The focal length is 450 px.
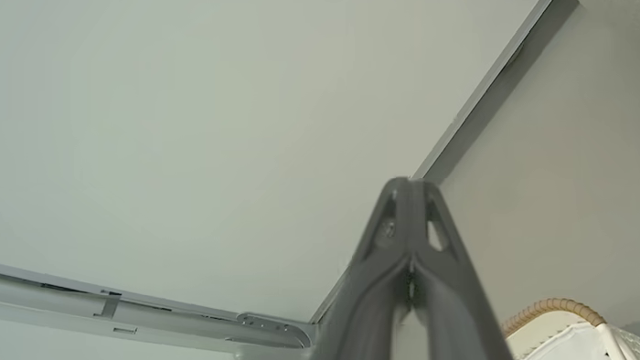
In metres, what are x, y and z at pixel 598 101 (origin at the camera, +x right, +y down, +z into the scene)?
(0.396, -0.111, 0.583)

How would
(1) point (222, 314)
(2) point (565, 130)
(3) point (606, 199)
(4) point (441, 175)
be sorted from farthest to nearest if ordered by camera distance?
(1) point (222, 314), (4) point (441, 175), (2) point (565, 130), (3) point (606, 199)

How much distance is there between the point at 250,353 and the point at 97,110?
514 mm

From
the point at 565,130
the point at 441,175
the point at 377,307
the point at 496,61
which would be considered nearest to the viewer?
the point at 377,307

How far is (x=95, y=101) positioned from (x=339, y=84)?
36.2 cm

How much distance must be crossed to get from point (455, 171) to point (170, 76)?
527mm

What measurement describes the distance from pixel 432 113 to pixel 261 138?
29.5cm

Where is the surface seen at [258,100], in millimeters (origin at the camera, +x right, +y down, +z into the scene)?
(-95, -127, 731)

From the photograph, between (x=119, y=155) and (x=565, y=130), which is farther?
(x=119, y=155)

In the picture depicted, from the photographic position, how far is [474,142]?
829 millimetres

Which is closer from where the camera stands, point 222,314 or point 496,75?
point 496,75

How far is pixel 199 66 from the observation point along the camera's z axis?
69.5cm

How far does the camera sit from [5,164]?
2.518 ft

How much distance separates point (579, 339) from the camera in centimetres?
41.6

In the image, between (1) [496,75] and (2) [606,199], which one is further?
(1) [496,75]

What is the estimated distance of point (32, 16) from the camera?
63.4cm

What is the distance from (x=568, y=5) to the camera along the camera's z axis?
0.70m

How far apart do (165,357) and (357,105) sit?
552 millimetres

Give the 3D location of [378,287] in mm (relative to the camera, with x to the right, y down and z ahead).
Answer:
(10, 18, 76)

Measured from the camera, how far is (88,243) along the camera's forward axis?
2.893ft

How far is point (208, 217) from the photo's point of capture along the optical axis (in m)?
0.87

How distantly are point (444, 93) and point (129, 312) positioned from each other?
711 millimetres

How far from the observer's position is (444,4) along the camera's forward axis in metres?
0.65
